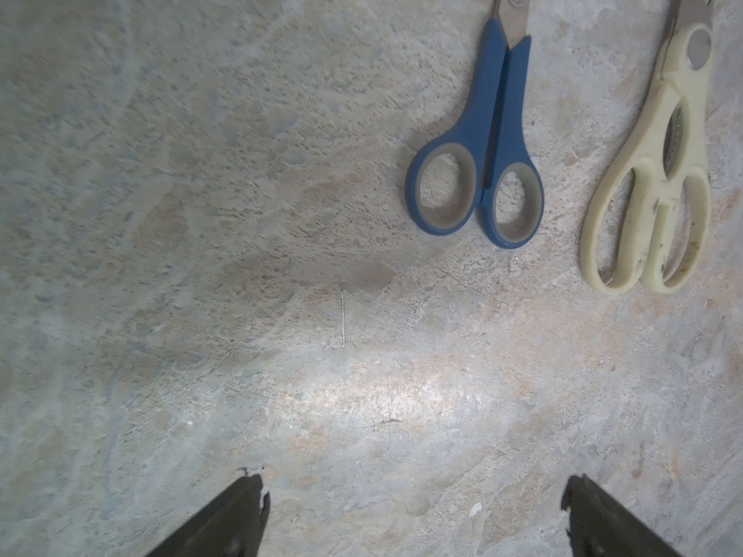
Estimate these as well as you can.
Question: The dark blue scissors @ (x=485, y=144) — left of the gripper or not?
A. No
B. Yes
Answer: A. No

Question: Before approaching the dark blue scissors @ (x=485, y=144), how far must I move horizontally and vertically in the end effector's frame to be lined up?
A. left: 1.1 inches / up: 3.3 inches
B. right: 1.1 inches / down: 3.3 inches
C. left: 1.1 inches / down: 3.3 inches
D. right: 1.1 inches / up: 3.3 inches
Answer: D. right: 1.1 inches / up: 3.3 inches

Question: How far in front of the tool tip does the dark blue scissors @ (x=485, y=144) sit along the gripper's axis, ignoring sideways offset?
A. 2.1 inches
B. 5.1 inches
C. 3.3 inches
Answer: C. 3.3 inches

